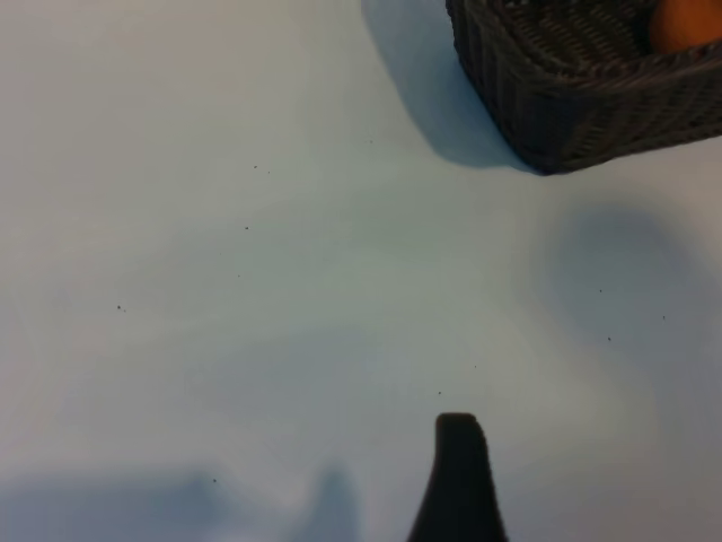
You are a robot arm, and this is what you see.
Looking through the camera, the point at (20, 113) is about 298 millimetres away.
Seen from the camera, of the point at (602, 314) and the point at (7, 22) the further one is the point at (7, 22).
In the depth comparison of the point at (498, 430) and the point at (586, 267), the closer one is the point at (498, 430).
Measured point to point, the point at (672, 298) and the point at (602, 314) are 32 millimetres apart.
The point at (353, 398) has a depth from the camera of 224 millimetres.
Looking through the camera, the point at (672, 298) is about 246 millimetres away.
